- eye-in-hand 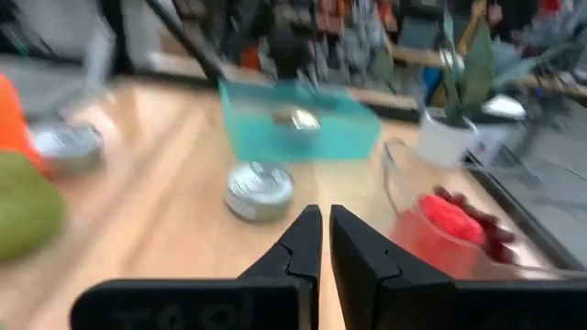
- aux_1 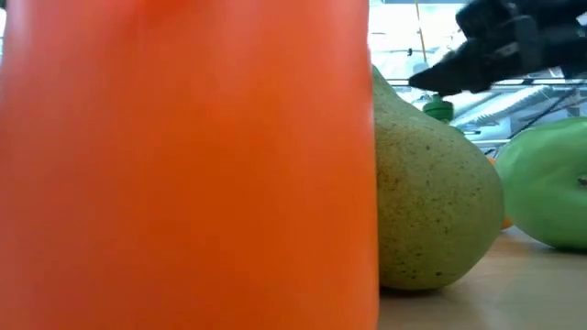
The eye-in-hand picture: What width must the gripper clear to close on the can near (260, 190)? Close to 3.0 inches.
